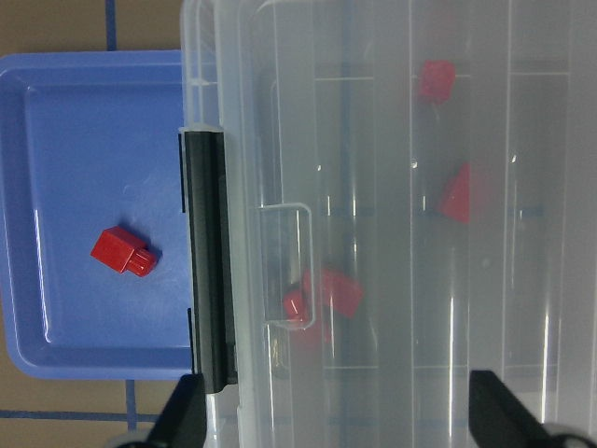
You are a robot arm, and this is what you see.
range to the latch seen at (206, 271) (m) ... 0.20
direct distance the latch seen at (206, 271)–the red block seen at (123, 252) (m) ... 0.26
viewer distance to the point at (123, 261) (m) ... 0.43
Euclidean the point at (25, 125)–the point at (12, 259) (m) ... 0.13
